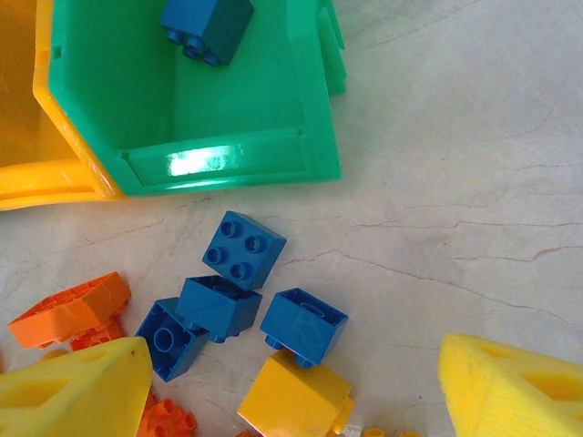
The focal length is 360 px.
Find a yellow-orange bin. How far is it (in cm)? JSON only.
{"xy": [49, 166], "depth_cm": 19.9}
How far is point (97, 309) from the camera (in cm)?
20.3
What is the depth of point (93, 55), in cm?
16.8
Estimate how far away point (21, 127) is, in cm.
25.3
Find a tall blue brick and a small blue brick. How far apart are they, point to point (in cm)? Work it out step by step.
Tall blue brick: at (209, 26), depth ≈ 19.0 cm
Small blue brick: at (243, 250), depth ≈ 18.5 cm
Difference in the image plane ≈ 12.1 cm
Depth difference = 19.0 - 18.5 = 0.5 cm
Distance = √(difference in the image plane² + depth difference²) = √(12.1² + 0.5²) = 12.1 cm
